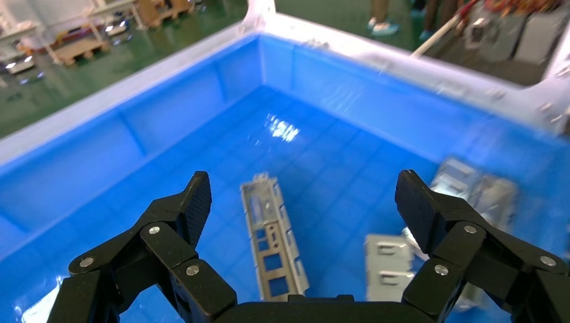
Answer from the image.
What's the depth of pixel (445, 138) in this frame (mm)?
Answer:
The depth is 293 mm.
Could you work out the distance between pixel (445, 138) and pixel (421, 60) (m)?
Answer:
About 0.216 m, straight-line.
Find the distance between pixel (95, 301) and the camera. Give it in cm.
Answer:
Estimated at 7.8 cm.
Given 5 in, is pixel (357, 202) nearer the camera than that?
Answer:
no
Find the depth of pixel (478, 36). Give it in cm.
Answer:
The depth is 108.9 cm.
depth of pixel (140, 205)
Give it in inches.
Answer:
It's about 11.4 in away.
